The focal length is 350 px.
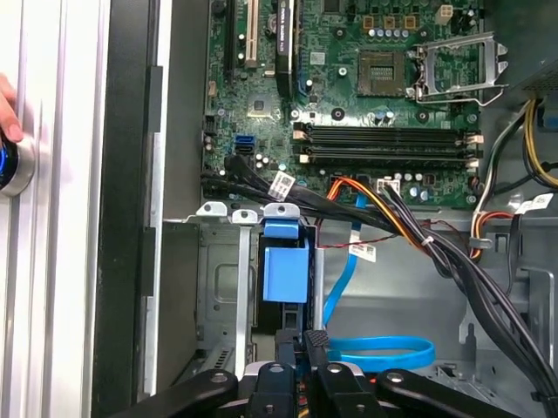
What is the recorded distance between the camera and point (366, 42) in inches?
12.32

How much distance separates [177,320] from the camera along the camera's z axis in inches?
9.98

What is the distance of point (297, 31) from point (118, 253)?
0.19 metres

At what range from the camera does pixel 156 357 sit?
0.16 m

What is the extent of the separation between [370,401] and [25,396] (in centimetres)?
38.3

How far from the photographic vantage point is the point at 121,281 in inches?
6.10

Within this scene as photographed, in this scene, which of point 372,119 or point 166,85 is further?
point 372,119

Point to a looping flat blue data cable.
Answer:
[384, 353]

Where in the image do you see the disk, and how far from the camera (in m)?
(286, 274), 0.169 m

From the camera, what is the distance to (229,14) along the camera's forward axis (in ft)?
1.03

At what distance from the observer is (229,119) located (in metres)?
0.32

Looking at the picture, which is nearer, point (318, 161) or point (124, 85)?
point (124, 85)

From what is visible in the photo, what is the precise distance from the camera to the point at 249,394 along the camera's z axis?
0.353 ft

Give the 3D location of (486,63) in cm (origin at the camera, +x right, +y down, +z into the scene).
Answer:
(17.5, -12.5, 28.5)

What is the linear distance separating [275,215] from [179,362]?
0.528ft

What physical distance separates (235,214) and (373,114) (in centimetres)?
19.9

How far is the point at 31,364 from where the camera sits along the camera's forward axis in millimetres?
334

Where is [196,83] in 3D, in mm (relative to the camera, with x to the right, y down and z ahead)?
(-65, -105, 278)

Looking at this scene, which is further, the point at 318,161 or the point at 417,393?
the point at 318,161
